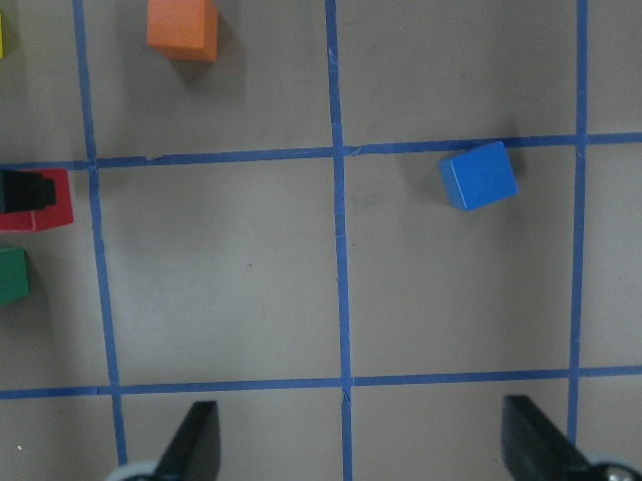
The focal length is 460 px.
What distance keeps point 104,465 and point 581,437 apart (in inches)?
20.34

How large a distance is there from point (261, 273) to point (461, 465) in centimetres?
30.0

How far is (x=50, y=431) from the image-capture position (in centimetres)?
50.1

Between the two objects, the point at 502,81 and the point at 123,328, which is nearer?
the point at 502,81

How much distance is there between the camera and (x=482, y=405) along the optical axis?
1.607ft

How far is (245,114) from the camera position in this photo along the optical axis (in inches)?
17.90

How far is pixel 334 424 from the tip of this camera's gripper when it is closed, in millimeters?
363

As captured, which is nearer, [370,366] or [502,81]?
[502,81]

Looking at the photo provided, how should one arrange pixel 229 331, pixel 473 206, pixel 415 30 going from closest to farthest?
1. pixel 473 206
2. pixel 415 30
3. pixel 229 331

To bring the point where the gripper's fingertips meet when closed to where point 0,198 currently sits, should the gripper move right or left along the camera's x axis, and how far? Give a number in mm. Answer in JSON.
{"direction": "left", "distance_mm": 218}

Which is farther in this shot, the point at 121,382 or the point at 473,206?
the point at 121,382

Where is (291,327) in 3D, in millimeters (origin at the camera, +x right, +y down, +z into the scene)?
(-37, 94, 482)

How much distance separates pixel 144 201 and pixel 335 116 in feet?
0.686

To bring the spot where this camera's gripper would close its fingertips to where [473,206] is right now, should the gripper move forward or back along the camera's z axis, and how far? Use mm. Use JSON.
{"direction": "forward", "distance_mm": 254}

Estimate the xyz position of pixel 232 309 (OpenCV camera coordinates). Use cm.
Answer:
(-9.8, 7.5, 48.0)

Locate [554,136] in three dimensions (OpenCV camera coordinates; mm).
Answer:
(222, -99, 453)

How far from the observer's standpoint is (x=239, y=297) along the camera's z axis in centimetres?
47.9

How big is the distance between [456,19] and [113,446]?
1.854ft

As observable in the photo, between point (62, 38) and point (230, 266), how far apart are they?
0.899 feet

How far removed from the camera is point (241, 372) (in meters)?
0.489

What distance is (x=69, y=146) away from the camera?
0.461 metres

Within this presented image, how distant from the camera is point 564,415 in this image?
1.610ft

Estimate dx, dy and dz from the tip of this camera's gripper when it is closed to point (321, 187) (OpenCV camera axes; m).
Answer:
(-0.016, -0.109, 0.303)

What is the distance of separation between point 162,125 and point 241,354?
246 millimetres

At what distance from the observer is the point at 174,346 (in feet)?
1.596

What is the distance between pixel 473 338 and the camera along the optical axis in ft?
1.577

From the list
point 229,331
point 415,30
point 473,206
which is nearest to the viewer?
point 473,206
